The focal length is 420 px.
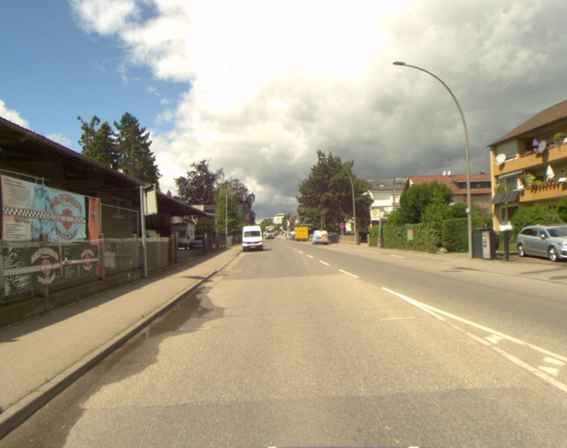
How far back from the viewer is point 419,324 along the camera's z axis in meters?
7.26

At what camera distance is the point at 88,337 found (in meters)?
6.67

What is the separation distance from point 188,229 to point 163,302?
34.4 metres

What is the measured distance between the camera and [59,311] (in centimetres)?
870

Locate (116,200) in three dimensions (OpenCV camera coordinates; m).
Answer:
(-11.07, -1.49, 27.25)

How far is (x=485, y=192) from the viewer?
66009mm

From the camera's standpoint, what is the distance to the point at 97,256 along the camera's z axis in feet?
36.1

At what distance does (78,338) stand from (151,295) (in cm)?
481

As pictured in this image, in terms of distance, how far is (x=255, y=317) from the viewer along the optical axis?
28.0ft

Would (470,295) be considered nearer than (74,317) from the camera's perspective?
No

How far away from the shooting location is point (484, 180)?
66.1 metres

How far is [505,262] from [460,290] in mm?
8991

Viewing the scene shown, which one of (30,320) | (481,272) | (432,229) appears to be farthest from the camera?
(432,229)

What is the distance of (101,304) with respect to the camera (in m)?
10.00

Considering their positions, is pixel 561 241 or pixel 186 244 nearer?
pixel 561 241

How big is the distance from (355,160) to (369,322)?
51819 millimetres

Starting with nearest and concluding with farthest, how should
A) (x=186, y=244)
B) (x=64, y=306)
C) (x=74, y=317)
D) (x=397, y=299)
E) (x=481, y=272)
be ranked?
1. (x=74, y=317)
2. (x=64, y=306)
3. (x=397, y=299)
4. (x=481, y=272)
5. (x=186, y=244)

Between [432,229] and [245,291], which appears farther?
[432,229]

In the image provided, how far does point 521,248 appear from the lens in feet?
66.3

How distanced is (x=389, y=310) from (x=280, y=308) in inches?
95.4

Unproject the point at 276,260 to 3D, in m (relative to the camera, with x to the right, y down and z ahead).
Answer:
(-0.49, 2.33, 25.88)

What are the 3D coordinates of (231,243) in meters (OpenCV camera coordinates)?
(-7.14, 2.74, 55.46)

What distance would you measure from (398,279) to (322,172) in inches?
1762
